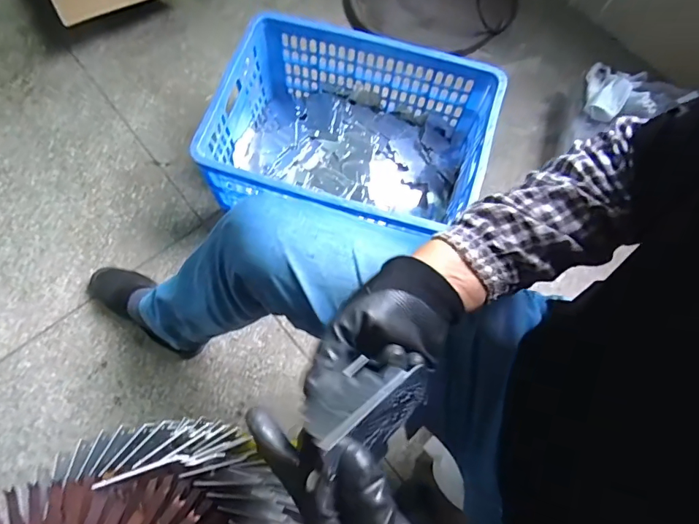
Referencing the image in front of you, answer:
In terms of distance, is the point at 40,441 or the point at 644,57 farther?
the point at 644,57

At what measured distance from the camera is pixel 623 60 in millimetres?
1051

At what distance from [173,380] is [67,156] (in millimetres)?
562

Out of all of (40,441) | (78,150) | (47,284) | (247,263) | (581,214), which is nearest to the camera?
(581,214)

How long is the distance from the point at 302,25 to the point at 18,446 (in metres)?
0.94

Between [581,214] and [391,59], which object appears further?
[391,59]

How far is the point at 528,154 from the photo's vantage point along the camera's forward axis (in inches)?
40.90

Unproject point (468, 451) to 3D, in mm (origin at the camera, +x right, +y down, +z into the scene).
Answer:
(132, 212, 500)

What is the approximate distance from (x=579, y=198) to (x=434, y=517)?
604mm

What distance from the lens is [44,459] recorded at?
78.5 centimetres

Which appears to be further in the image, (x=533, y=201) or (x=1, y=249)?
(x=1, y=249)

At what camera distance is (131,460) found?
451mm

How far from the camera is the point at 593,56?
3.574 ft

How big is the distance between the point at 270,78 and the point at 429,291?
2.399 feet

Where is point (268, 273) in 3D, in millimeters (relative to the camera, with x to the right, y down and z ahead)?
(-92, 13, 498)

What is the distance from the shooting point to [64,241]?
3.019 feet

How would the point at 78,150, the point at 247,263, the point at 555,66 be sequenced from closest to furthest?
1. the point at 247,263
2. the point at 78,150
3. the point at 555,66

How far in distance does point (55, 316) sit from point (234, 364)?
1.243 ft

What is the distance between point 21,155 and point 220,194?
1.647 ft

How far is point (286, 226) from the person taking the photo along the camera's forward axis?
1.627 ft

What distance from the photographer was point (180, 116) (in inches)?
40.83

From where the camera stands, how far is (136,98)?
3.382 feet

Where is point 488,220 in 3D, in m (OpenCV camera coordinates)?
(0.120, -0.036, 0.400)
